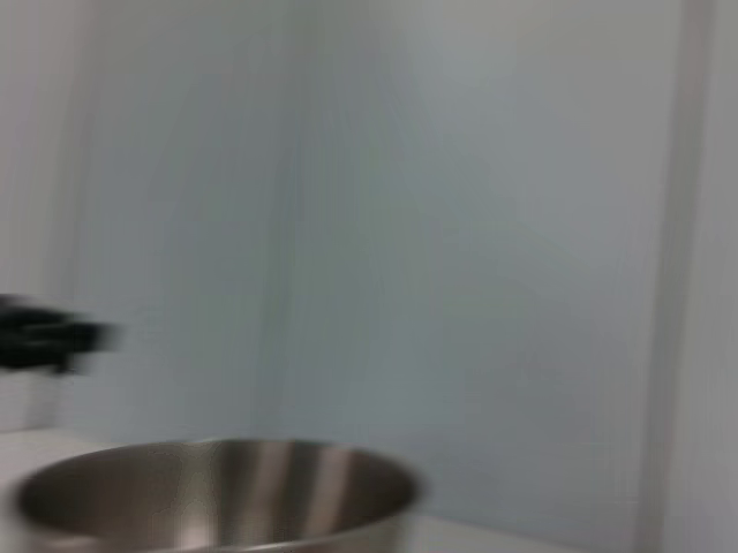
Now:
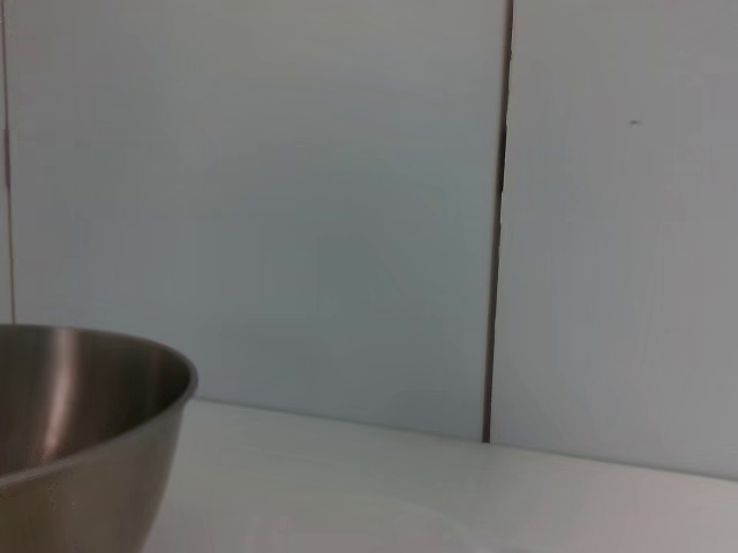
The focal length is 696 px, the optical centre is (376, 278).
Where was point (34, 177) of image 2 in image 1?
[330, 321]
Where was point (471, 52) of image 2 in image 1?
[683, 227]
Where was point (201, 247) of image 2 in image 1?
[455, 377]
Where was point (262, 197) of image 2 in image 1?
[505, 339]
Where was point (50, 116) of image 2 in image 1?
[344, 276]
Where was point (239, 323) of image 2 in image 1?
[485, 441]
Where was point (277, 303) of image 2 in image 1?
[517, 427]
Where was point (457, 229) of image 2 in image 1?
[677, 371]
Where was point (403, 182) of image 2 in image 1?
[626, 330]
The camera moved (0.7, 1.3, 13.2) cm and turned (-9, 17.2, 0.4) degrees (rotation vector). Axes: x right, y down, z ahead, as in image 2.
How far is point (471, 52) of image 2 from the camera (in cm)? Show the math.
In image 1: (683, 227)
Lens distortion: small
With the camera's turn undone = (683, 227) rotated by (9, -17.2, -0.4) degrees = (460, 121)
Shift in y = 121 - 52 = 69 px
Pixels from centre = 121 - 278 = -157 px
Depth = (focal length · move down - pixels from centre · move ahead) / shift = (696 · 1.3 - (-157) · 13.2) / 69 = (904.8 - (-2072.4)) / 69 = 2977.2 / 69 = 43.1 cm
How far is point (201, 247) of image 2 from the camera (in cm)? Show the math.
In image 1: (455, 377)
Lens distortion: small
With the camera's turn undone = (455, 377) rotated by (9, -17.2, -0.4) degrees = (244, 267)
Shift in x = 244 - 201 = 43 px
Pixels from centre = 244 - 376 = -132 px
Depth = (focal length · move right - pixels from centre · move ahead) / shift = (696 · 0.7 - (-132) · 13.2) / 43 = (487.2 - (-1742.4)) / 43 = 2229.6 / 43 = 51.9 cm
